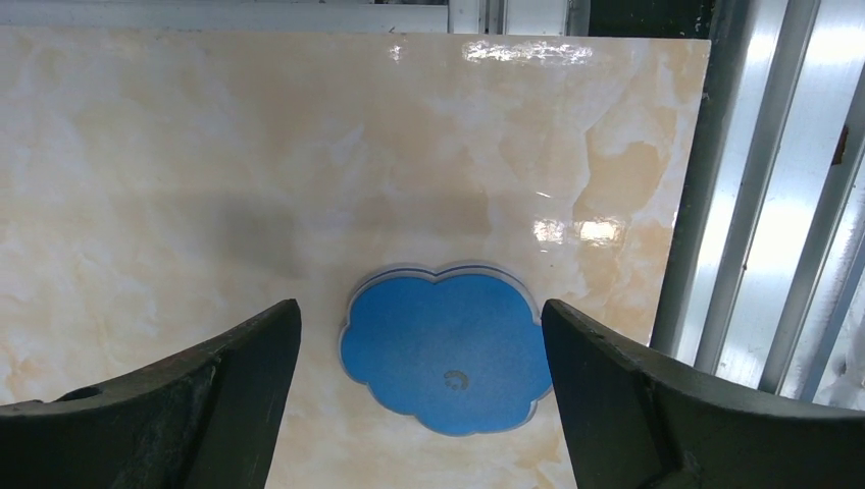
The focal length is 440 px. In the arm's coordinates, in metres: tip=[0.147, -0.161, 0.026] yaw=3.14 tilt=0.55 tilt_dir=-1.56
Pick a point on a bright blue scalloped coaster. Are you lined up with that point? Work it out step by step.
Bright blue scalloped coaster: pixel (443, 338)
Going straight down, the gripper lands at: (422, 290)
Error right in the picture ≈ 0.008 m
Error up in the picture ≈ -0.020 m
Picture right, in the arm's axes = (cos(yaw), sin(yaw)) = (cos(3.14), sin(3.14)) = (-1.000, 0.002)
Picture up, in the arm's axes = (-sin(yaw), cos(yaw)) = (-0.002, -1.000)
Move = error right × picture right + error up × picture up = 0.008 × (-1.000, 0.002) + (-0.020) × (-0.002, -1.000) = (-0.008, 0.020) m
Goal = tip + move = (0.147, -0.161) + (-0.008, 0.020) = (0.139, -0.141) m
Length of the move = √((-0.008)² + 0.020²) = 0.022 m
Lined up (within 0.02 m)? 0.022 ≥ 0.02, so no
